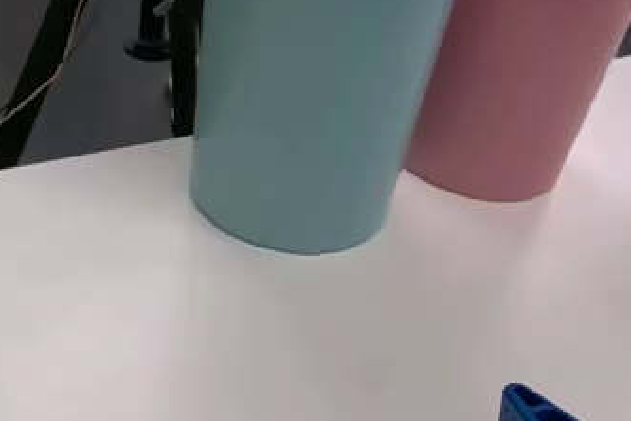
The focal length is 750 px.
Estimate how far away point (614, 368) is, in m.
0.436
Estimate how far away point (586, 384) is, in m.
0.423
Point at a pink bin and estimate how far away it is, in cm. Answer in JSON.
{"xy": [540, 6], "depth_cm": 48.9}
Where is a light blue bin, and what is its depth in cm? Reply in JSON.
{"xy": [324, 19], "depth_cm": 40.4}
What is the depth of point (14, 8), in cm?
290.2
